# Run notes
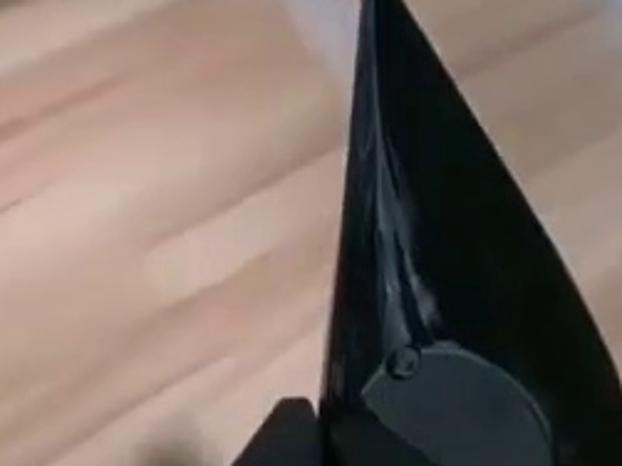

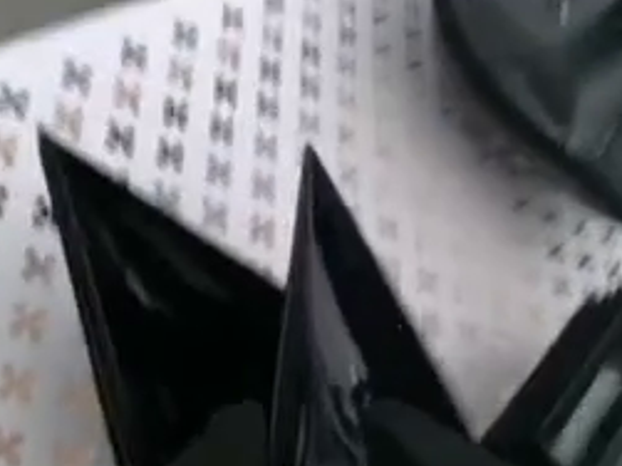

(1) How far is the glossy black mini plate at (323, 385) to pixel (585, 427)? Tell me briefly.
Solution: The glossy black mini plate at (323, 385) and pixel (585, 427) are 7.3 centimetres apart.
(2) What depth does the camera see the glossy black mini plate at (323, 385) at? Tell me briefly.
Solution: The glossy black mini plate at (323, 385) has a depth from the camera of 11.0 centimetres.
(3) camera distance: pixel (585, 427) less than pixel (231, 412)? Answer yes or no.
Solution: no
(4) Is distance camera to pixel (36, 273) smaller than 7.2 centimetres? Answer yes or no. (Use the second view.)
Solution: no
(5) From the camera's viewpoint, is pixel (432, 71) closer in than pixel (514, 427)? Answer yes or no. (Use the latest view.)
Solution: no
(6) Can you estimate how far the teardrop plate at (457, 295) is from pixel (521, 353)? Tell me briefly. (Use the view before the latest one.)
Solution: The 3D distance between pixel (521, 353) and the teardrop plate at (457, 295) comes to 1.4 centimetres.
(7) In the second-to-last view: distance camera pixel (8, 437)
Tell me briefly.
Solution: The distance from the camera to pixel (8, 437) is 25.5 centimetres.
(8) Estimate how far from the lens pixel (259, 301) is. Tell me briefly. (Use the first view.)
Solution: The camera is separated from pixel (259, 301) by 31.1 centimetres.
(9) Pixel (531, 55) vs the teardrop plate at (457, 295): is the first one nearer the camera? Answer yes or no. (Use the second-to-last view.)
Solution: no
